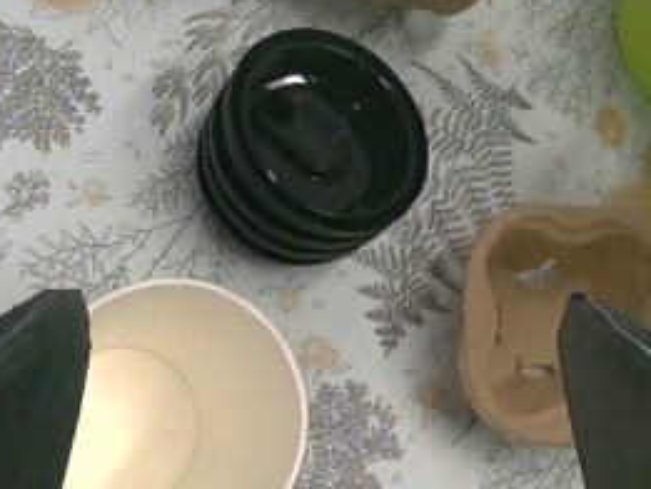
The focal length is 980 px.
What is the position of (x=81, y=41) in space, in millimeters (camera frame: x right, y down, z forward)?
(-106, -88, 421)

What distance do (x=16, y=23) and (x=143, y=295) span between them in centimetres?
16.7

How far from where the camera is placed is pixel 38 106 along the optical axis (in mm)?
409

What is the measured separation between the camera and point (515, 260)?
0.450 metres

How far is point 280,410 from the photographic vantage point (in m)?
0.320

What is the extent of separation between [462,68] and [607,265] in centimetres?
12.3

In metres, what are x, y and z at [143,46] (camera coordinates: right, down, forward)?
(-0.081, -0.088, 0.431)

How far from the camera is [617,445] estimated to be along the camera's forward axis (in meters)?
0.122

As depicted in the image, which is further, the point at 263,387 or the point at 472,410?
the point at 472,410

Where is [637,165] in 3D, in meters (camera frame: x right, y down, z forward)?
(0.168, -0.043, 0.525)

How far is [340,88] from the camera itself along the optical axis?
415 millimetres

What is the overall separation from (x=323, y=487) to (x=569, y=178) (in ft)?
0.673

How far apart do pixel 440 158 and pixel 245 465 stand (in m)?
0.212

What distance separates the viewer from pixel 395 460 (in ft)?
1.443

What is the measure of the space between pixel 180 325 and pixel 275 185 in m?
0.075

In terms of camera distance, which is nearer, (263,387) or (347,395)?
(263,387)

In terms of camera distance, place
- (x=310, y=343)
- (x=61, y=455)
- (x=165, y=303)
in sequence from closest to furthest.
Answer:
(x=61, y=455) → (x=165, y=303) → (x=310, y=343)

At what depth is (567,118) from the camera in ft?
1.683

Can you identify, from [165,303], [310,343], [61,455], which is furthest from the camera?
[310,343]

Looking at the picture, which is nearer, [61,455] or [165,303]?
[61,455]

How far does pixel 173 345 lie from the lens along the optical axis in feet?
1.072

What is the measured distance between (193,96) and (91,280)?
0.311 ft

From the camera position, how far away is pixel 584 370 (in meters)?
0.137
